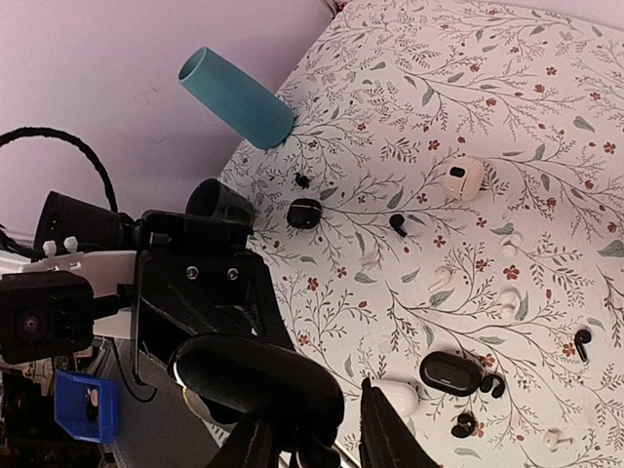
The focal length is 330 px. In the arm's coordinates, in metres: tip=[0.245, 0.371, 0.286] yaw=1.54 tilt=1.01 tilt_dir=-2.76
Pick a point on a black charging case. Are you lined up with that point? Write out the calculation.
Black charging case: pixel (447, 372)
Spot straight below the gripper: (317, 402)
Gap right in the image ≈ -0.013 m (as if seen from straight overhead; perspective puts the point's pixel right of the landing spot)
Gap up in the image ≈ 0.006 m
Image right, in the arm's axes = (cos(yaw), sin(yaw)) = (cos(1.54), sin(1.54)) = (0.031, 1.000)
Image up, in the arm's axes = (-sin(yaw), cos(yaw)) = (-1.000, 0.031)
Move = gap right × image right + gap up × image up = -0.013 × (0.031, 1.000) + 0.006 × (-1.000, 0.031) = (-0.006, -0.013) m
Goal = tip + move = (0.245, 0.371) + (-0.006, -0.013) = (0.239, 0.358) m
Length of the move = √((-0.006)² + (-0.013)²) = 0.014 m
Lined up (within 0.02 m)? 0.014 < 0.02, so yes
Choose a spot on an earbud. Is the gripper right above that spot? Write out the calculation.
Earbud: pixel (466, 423)
Spot straight below the gripper: (317, 402)
Gap right in the image ≈ 0.001 m
Gap up in the image ≈ -0.052 m
Image right, in the arm's axes = (cos(yaw), sin(yaw)) = (cos(1.54), sin(1.54)) = (0.031, 1.000)
Image up, in the arm's axes = (-sin(yaw), cos(yaw)) = (-1.000, 0.031)
Move = gap right × image right + gap up × image up = 0.001 × (0.031, 1.000) + (-0.052) × (-1.000, 0.031) = (0.052, -0.001) m
Goal = tip + move = (0.245, 0.371) + (0.052, -0.001) = (0.297, 0.370) m
Length of the move = √(0.052² + (-0.001)²) = 0.052 m
Lined up (within 0.02 m)? 0.052 ≥ 0.02, so no
